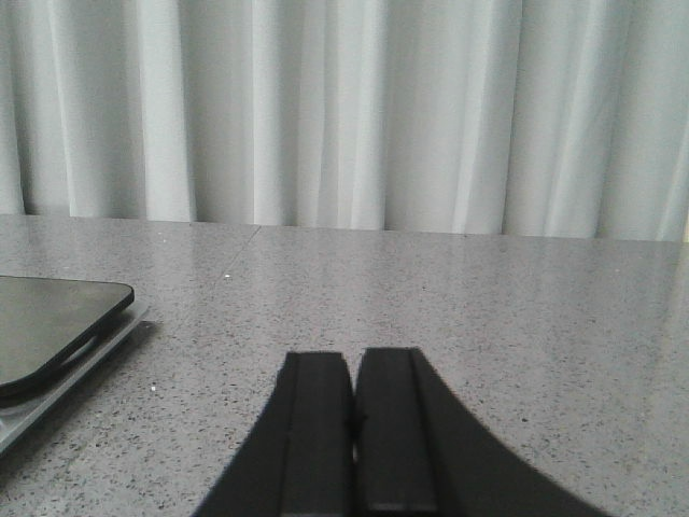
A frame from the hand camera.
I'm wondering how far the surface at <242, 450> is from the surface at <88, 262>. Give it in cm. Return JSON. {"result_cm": 54.9}
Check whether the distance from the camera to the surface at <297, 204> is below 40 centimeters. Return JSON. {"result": false}
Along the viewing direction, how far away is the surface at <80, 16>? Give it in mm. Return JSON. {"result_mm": 689}
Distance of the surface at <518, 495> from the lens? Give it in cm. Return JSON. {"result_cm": 6.2}
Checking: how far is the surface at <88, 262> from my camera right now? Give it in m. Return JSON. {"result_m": 0.562}
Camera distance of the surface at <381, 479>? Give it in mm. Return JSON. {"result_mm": 72}
